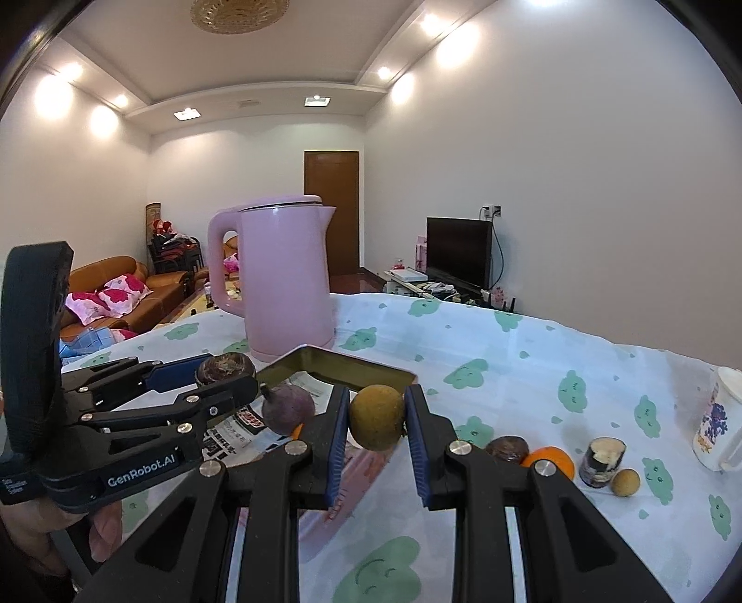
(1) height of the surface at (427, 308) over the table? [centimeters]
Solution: about 5.1 centimeters
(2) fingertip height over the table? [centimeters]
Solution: about 11.4 centimeters
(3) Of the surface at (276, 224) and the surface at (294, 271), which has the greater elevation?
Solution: the surface at (276, 224)
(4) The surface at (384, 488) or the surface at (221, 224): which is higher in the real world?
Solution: the surface at (221, 224)
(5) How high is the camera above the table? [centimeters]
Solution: about 19.5 centimeters
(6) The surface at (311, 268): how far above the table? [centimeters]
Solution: about 12.2 centimeters
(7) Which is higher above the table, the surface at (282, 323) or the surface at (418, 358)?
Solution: the surface at (282, 323)
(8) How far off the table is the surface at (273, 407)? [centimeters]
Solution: about 4.0 centimeters
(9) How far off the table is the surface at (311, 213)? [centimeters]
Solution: about 19.7 centimeters
